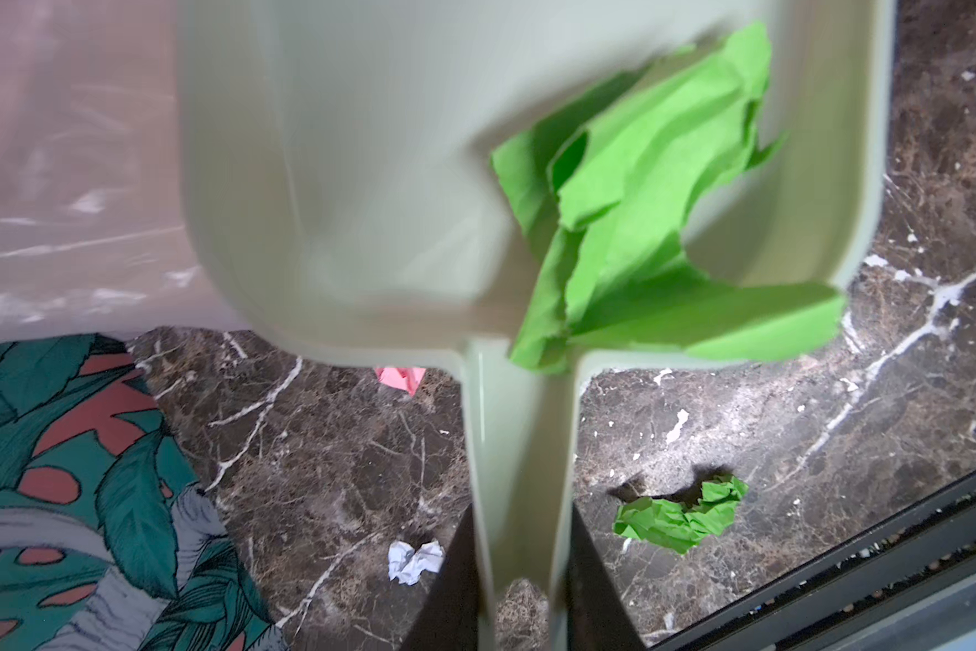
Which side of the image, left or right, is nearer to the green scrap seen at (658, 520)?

Right.

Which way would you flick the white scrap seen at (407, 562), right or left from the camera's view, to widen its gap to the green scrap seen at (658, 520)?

Left.

